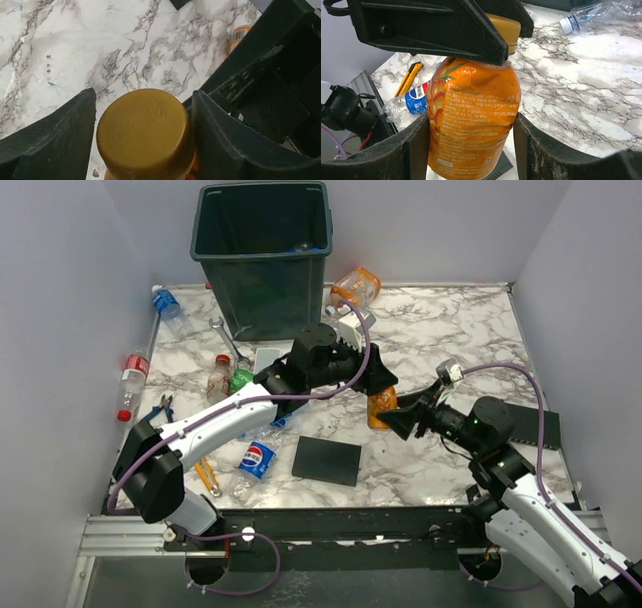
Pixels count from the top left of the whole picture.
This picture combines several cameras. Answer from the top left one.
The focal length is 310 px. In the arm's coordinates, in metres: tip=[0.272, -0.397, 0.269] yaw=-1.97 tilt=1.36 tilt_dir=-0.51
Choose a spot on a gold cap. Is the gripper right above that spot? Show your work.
Gold cap: at (143, 137)
Spot straight below the gripper: (143, 97)
Gap right in the picture ≈ -0.009 m
Gap up in the picture ≈ -0.023 m
Picture right, in the arm's axes = (cos(yaw), sin(yaw)) = (cos(-1.97), sin(-1.97)) = (-0.389, -0.921)
Picture up, in the arm's axes = (-sin(yaw), cos(yaw)) = (0.921, -0.389)
Move = gap right × picture right + gap up × picture up = -0.009 × (-0.389, -0.921) + (-0.023) × (0.921, -0.389) = (-0.018, 0.017) m
Goal = tip + move = (0.272, -0.397) + (-0.018, 0.017) = (0.254, -0.380) m
Distance to move = √((-0.018)² + 0.017²) = 0.025 m
Lined up (within 0.02 m)? 0.025 ≥ 0.02, so no
